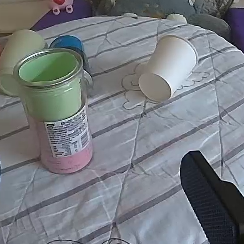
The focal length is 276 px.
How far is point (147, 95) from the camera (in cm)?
39.6
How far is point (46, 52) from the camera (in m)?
0.28
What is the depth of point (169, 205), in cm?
25.1
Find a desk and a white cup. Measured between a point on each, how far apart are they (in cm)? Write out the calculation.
Desk: pixel (142, 156), depth: about 31.1 cm
White cup: pixel (167, 67), depth: about 36.9 cm
Difference in the image plane: about 11.6 cm
Depth difference = 36.9 - 31.1 = 5.8 cm
Total distance = sqrt(difference in the image plane^2 + depth difference^2) = sqrt(11.6^2 + 5.8^2) = 13.0 cm
